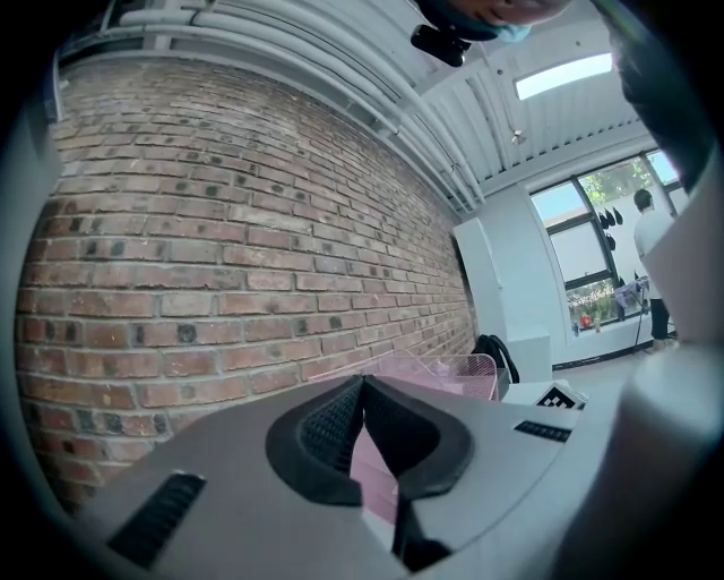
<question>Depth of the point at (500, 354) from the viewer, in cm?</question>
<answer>82.6 cm</answer>
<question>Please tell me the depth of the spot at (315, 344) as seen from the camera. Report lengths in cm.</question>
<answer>42.6 cm</answer>
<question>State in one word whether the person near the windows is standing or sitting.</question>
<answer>Standing</answer>
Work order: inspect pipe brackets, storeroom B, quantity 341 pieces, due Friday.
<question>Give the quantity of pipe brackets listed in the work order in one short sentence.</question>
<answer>The work order lists 341 pieces.</answer>
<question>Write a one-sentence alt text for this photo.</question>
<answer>A fisheye view past a gripper shows a brick wall, a pink mesh basket and a person by the windows.</answer>
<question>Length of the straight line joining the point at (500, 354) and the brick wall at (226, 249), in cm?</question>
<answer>133.8 cm</answer>
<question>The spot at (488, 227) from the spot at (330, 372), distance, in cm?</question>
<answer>286.3 cm</answer>
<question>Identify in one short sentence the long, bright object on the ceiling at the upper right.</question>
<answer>It is a rectangular ceiling light.</answer>
